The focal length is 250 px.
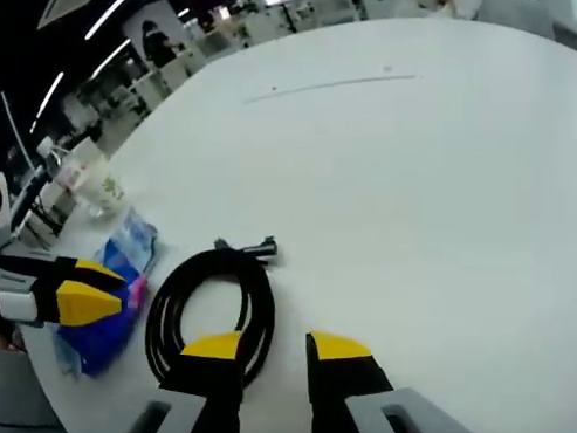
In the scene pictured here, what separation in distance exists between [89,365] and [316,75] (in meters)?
0.519

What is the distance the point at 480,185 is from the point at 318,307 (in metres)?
0.162

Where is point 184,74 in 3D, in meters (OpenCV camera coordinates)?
(-1.396, -1.971, 2.791)

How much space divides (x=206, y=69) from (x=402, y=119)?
0.896 m

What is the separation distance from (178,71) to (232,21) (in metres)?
1.038

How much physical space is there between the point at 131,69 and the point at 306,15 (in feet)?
11.248

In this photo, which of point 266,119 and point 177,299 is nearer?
point 177,299

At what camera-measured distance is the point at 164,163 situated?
36.8 cm

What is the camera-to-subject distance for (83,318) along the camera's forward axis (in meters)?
0.115

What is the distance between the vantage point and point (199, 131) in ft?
1.299

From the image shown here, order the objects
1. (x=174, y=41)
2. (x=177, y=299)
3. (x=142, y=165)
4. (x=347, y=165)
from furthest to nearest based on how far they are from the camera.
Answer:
(x=174, y=41)
(x=142, y=165)
(x=347, y=165)
(x=177, y=299)

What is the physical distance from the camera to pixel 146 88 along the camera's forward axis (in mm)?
3052

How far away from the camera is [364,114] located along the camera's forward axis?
0.872ft

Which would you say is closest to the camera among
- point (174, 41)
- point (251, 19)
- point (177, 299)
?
point (177, 299)

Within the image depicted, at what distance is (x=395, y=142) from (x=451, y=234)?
0.369 ft

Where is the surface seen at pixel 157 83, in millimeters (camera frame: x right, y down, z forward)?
(-1973, -2059, 3026)

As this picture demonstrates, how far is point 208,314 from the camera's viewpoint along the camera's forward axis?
0.562 ft

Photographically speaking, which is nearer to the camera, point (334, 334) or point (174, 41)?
point (334, 334)

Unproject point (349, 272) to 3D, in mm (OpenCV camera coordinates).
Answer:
(41, 37, 159)

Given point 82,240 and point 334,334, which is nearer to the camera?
point 334,334

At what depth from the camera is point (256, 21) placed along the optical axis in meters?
2.962

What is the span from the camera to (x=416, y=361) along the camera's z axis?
109 mm

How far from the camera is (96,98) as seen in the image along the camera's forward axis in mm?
3345
